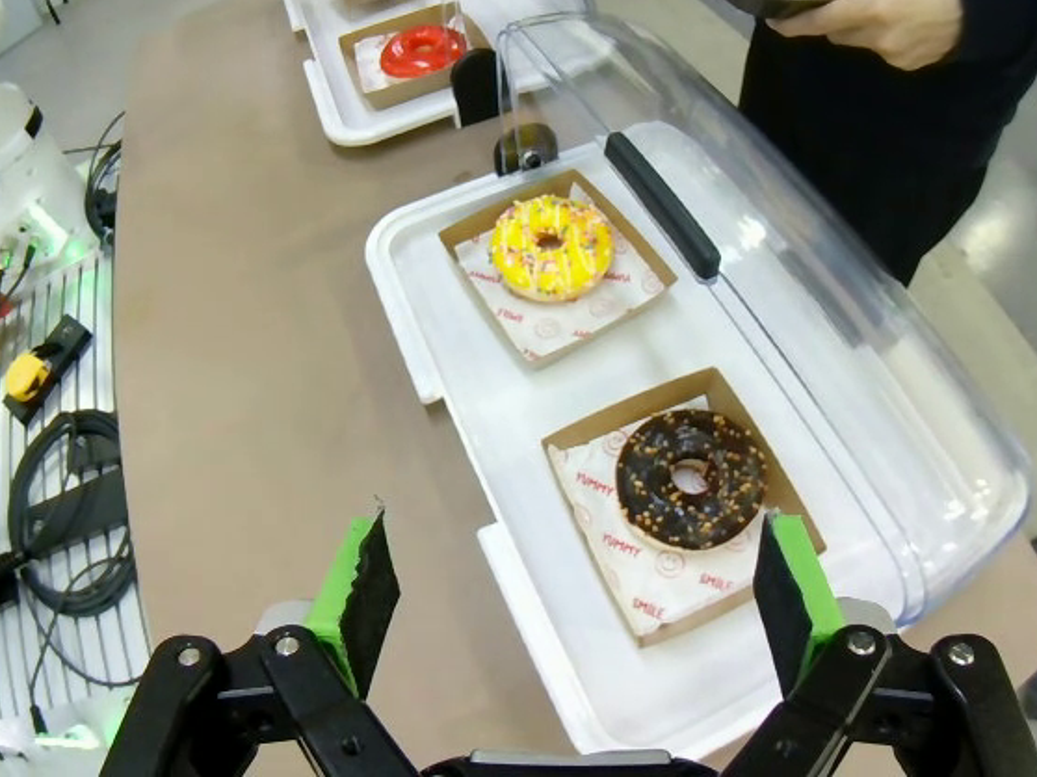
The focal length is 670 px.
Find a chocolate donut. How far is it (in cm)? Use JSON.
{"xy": [690, 437], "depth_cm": 41.2}
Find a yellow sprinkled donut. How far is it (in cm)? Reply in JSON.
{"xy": [552, 242], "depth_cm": 50.9}
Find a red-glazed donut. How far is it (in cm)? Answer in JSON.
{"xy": [420, 51], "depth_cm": 65.7}
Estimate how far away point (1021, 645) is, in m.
0.354
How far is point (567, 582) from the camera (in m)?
0.398
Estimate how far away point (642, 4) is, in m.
2.323
